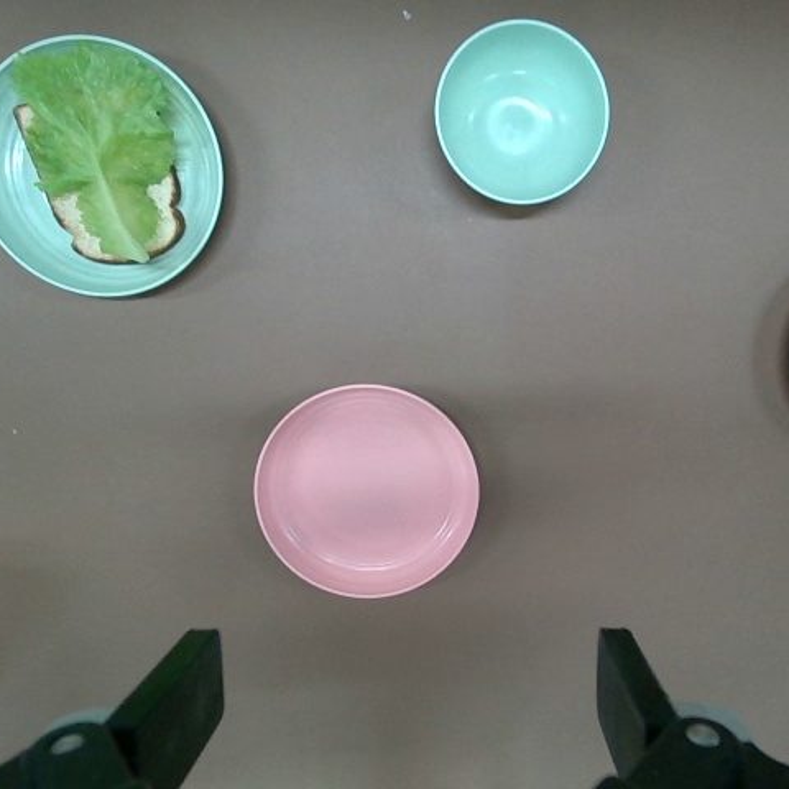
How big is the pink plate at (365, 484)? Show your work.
Real span ≈ 19.7 cm
Edges: (255, 491), (477, 491)
Span in pixels = 477 − 255 = 222 px
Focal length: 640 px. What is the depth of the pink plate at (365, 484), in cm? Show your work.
Distance from the camera = focal length × real span ÷ span in pixels = 640 × 19.7 ÷ 222 = 56.8 cm
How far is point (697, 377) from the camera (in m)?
0.58
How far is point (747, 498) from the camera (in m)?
0.61
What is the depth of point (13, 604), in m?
0.59
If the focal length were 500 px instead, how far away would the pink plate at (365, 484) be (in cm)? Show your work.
Distance from the camera = focal length × real span ÷ span in pixels = 500 × 19.7 ÷ 222 = 44.4 cm
